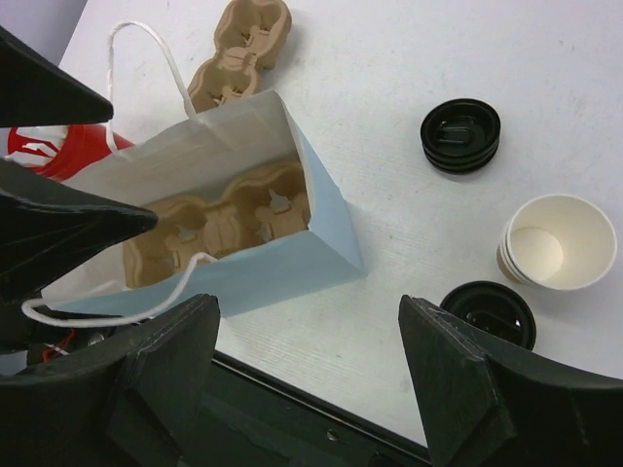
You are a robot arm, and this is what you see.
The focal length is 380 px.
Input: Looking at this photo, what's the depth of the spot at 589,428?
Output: about 50 millimetres
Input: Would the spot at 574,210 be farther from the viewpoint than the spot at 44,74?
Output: yes
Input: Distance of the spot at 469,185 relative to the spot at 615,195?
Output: about 158 millimetres
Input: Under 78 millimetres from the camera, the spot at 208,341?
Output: no
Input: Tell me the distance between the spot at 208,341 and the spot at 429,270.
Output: about 389 millimetres
